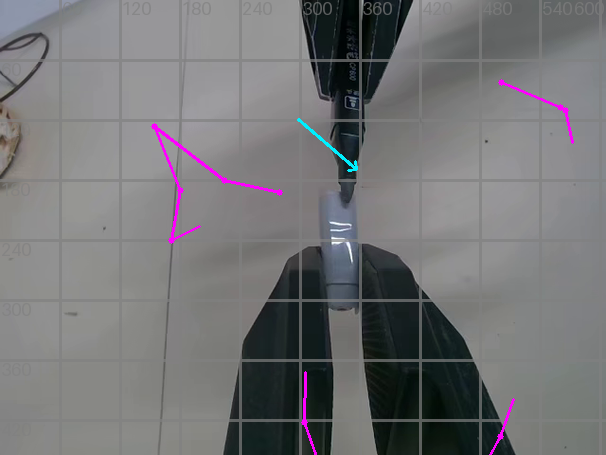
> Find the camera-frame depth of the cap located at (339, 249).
about 3.7 in
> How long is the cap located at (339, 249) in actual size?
about 1.2 in
